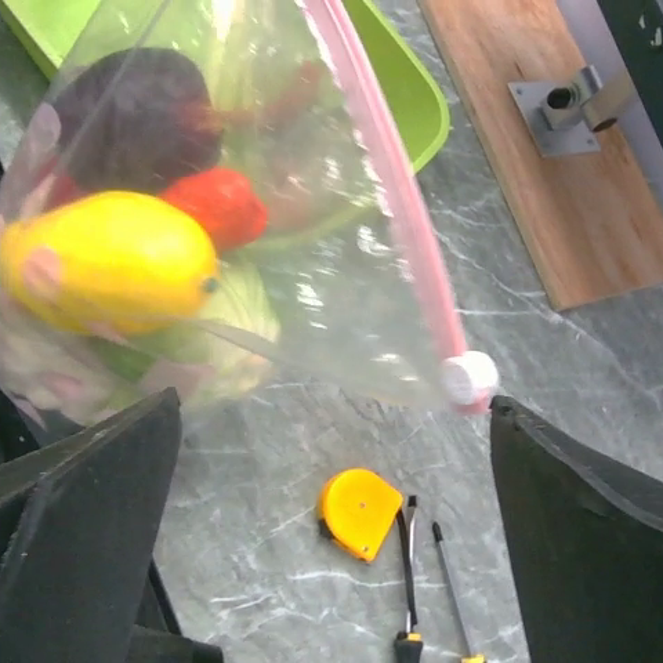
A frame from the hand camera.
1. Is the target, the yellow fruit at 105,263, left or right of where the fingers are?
left
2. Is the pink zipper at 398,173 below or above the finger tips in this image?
above
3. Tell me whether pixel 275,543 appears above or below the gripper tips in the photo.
below
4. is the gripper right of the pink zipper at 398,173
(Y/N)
N
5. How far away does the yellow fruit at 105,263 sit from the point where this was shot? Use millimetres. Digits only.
245
